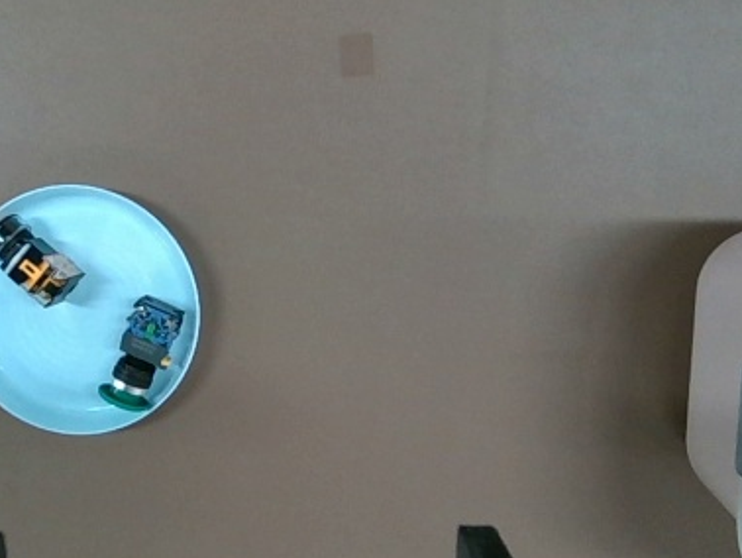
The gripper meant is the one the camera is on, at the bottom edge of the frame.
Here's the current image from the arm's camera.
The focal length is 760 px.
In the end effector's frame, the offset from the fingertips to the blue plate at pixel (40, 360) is 18 centimeters left, 5 centimeters down and 41 centimeters forward.
